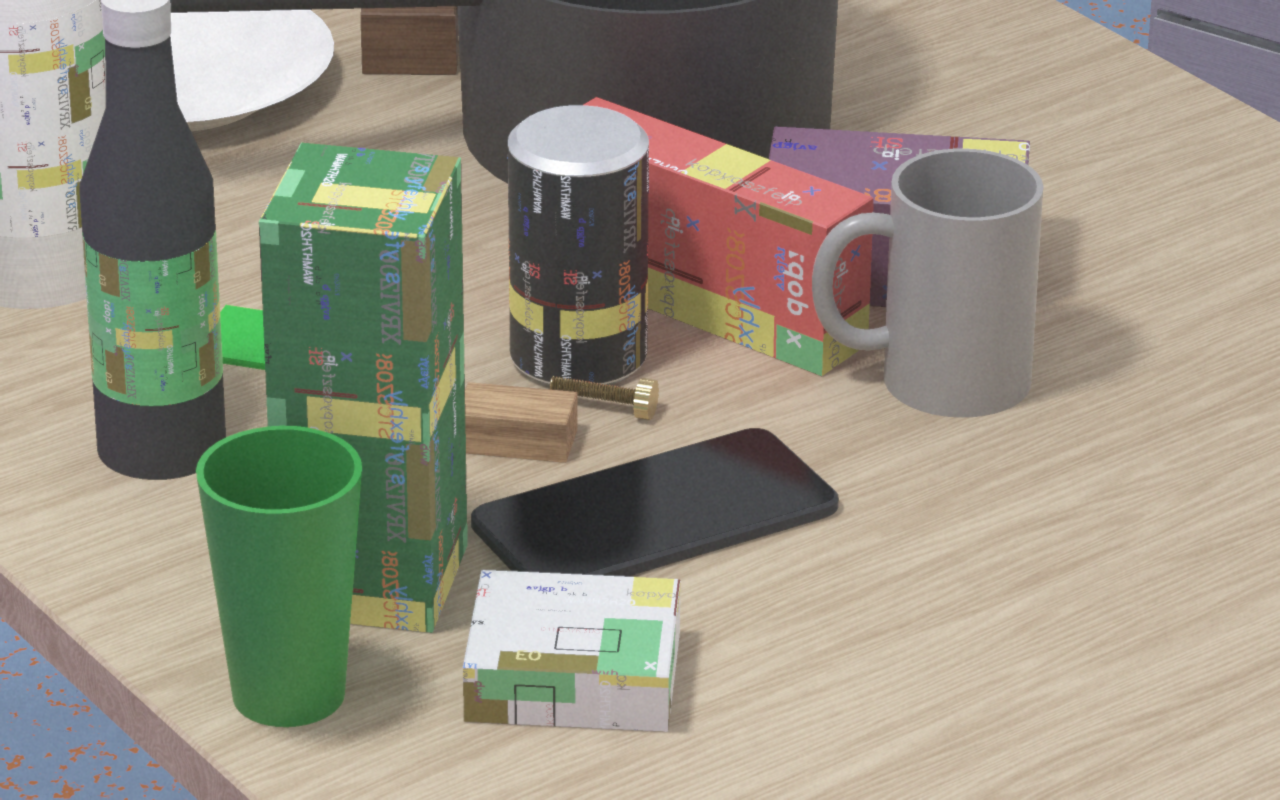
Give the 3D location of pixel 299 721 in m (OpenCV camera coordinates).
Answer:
(-0.143, 0.135, 1.847)

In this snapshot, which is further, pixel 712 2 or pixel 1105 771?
pixel 712 2

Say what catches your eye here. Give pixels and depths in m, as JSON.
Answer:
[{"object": "phone", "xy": [657, 508], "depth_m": 1.981}, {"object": "can", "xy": [578, 244], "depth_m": 2.040}]

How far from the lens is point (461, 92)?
229.3 cm

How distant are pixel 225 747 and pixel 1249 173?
709 mm

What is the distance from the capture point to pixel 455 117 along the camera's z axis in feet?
7.625

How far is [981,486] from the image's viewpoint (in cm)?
201.4

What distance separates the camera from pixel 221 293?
7.094 ft

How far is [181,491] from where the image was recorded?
2.006m

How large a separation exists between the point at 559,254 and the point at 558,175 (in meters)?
0.042

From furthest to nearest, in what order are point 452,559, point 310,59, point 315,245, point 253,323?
point 310,59
point 253,323
point 452,559
point 315,245

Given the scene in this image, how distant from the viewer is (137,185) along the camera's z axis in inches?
76.38

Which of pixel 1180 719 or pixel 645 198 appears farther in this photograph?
pixel 645 198

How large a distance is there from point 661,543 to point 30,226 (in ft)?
1.240

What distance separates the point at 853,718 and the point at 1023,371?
27.6 cm

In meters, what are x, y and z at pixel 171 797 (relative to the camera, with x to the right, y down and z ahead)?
(-0.309, 0.262, 2.889)

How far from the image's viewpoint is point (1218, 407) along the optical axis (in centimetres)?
207.6

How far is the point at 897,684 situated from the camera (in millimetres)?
1878
